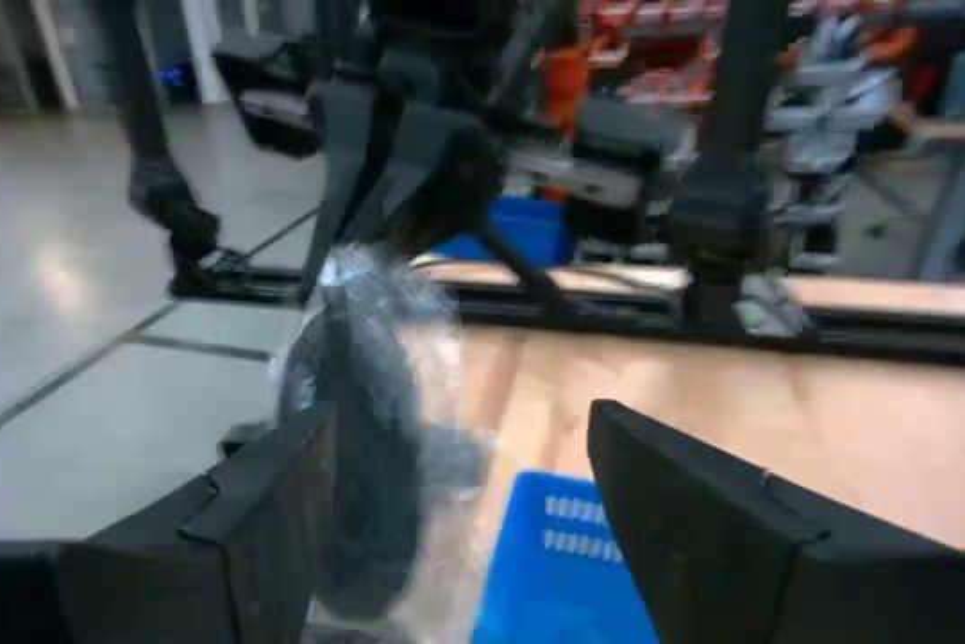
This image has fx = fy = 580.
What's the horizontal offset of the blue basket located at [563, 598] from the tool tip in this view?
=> 0.082 meters to the right
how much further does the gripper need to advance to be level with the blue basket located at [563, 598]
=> 0.163 meters
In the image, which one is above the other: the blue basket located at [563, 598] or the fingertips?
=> the fingertips
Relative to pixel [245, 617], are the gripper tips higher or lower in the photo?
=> higher
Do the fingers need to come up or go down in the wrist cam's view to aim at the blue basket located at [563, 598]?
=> down
